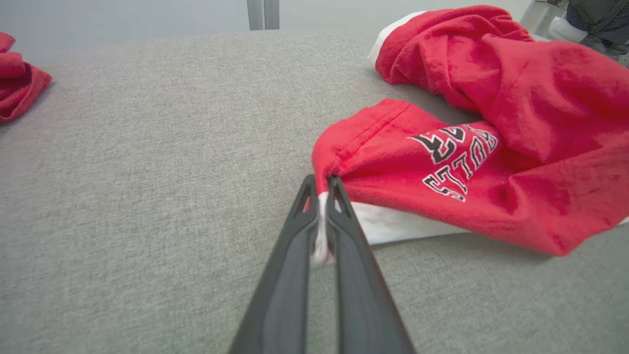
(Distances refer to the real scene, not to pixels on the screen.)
The point at <164, 272> lies at a distance from the point at <200, 324> of about 0.030 m.
The distance from the point at <171, 257> to the point at <194, 48> is 0.241 m.
A string stretched from the point at <489, 327> to the point at <167, 23> would measure 0.710 m.
From the camera's viewpoint, the closer of the point at <506, 149> and the point at <489, 327> is the point at <489, 327>.
Along the camera's viewing axis, the point at <167, 23> is 0.523 m out.
In the depth comparison of the point at <164, 272> and the point at <194, 48>, the closer one is the point at <164, 272>.
